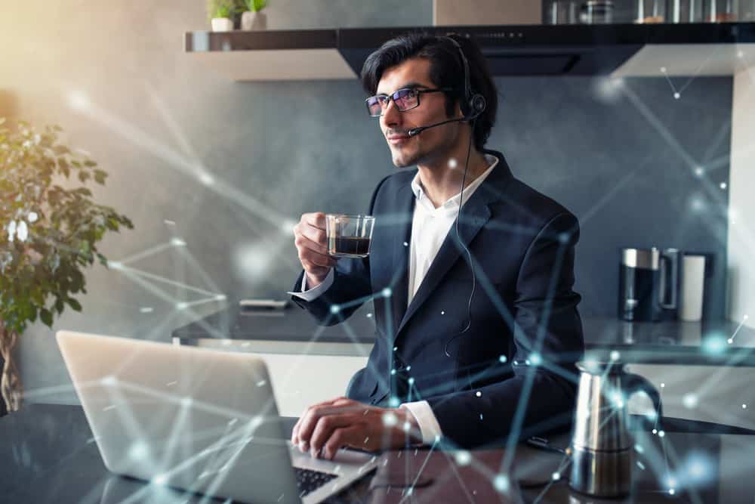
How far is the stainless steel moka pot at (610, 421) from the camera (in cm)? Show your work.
Opposite edges: (620, 363), (604, 498)
Actual span ~ 19.6 cm
Apparent span = sqrt((620 - 604)**2 + (498 - 363)**2) = 136 px
Focal length ~ 720 px
Distance from the camera = focal length * actual span / apparent span = 720 * 19.6 / 136 = 103.8 cm
